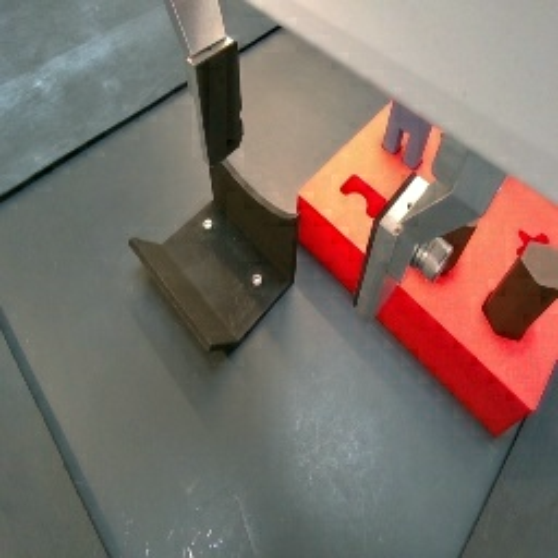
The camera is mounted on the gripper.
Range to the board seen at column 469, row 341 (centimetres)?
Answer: ~26.2 cm
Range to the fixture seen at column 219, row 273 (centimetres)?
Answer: ~33.9 cm
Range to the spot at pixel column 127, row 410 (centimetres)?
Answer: ~28.5 cm
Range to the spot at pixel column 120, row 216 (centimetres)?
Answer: ~37.9 cm
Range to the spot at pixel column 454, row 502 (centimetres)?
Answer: ~25.8 cm
